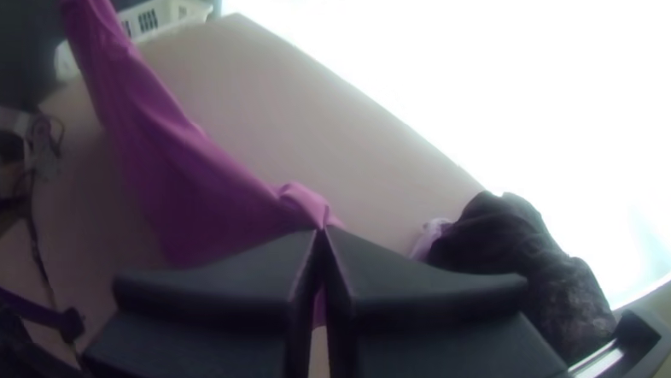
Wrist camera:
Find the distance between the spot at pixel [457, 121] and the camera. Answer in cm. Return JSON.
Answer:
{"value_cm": 66.5}
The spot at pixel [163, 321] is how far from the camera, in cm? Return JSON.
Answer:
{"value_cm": 3.8}
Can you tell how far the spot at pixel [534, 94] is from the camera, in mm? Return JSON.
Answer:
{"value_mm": 489}
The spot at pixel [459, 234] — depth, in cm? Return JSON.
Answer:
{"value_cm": 31.8}
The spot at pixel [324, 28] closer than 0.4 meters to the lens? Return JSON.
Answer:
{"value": false}
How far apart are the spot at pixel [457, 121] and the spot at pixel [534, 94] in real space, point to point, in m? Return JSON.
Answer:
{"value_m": 0.215}
